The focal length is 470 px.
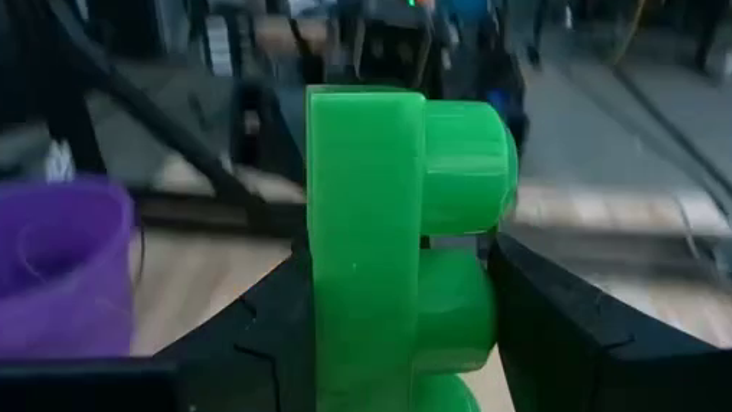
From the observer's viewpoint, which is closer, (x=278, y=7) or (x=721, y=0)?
(x=278, y=7)

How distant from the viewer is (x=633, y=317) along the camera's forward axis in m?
0.067

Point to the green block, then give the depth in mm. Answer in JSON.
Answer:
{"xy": [394, 287], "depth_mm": 89}

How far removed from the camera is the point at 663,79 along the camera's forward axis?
347.2 cm

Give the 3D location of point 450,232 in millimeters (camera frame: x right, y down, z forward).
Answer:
(17, 5, 95)

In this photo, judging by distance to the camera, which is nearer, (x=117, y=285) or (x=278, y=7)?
(x=117, y=285)

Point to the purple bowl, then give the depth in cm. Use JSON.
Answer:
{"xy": [20, 265], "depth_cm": 39.5}

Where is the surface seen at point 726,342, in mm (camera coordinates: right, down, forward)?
(322, 121, 417)

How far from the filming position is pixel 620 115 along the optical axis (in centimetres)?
291.3

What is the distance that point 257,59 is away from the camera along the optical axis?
158.4 cm

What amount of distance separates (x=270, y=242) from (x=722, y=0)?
424.7 cm

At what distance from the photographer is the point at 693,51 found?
12.211ft

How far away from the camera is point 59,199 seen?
38.8cm

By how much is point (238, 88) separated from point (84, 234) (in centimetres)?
22.6

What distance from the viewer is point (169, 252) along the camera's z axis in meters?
0.524

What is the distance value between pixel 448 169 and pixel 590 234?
1.627ft

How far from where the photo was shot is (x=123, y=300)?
0.357 metres

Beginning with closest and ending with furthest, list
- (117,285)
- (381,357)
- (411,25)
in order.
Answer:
(381,357) < (411,25) < (117,285)

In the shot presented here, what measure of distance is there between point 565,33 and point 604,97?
909mm
